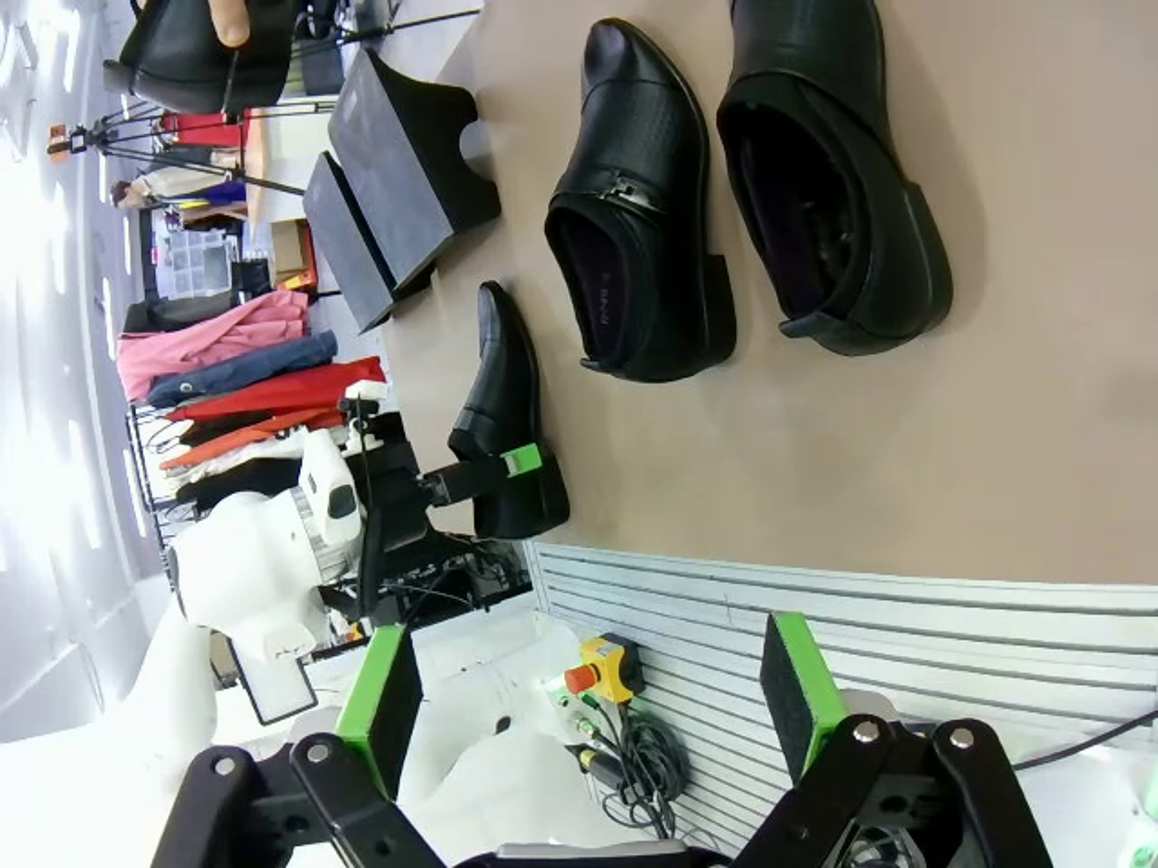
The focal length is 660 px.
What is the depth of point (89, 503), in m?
4.438
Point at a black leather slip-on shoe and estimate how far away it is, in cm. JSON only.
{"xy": [500, 420], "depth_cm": 65.7}
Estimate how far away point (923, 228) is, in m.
0.271
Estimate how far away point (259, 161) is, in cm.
272.1
